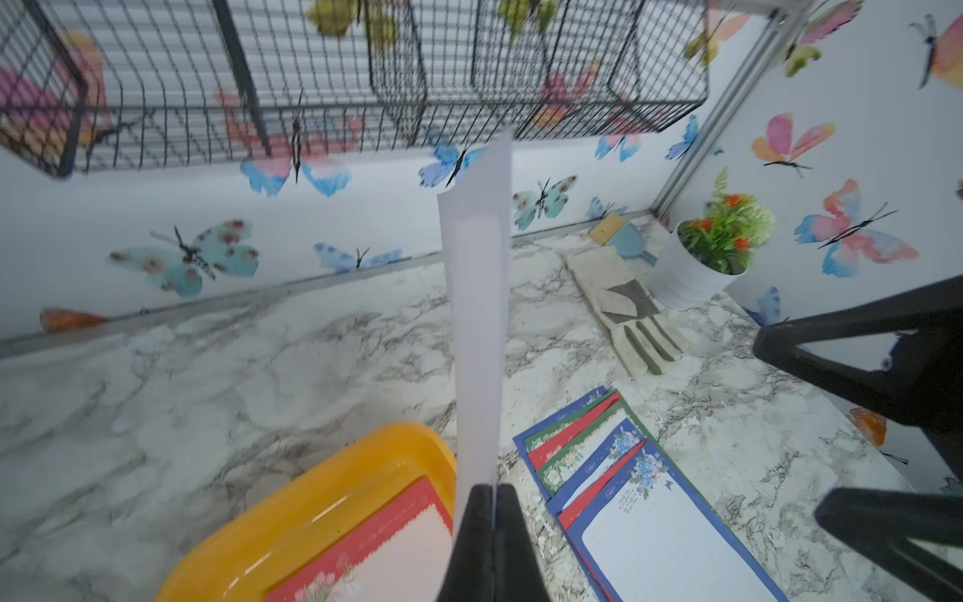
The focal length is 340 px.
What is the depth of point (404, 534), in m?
0.35
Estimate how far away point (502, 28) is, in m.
0.37
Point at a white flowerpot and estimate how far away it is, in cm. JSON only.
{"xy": [683, 283], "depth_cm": 58.6}
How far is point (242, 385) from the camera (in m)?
0.41
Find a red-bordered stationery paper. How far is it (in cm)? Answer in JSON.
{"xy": [543, 454], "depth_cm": 43.5}
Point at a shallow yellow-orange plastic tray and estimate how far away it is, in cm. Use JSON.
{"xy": [279, 536], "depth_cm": 32.6}
